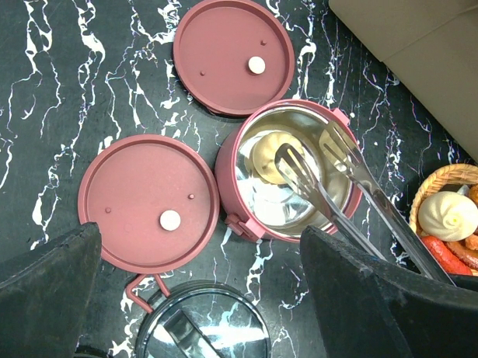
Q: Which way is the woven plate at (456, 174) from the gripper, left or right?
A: I'd say right.
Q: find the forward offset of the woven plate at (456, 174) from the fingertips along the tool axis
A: 21 centimeters in the pointing direction.
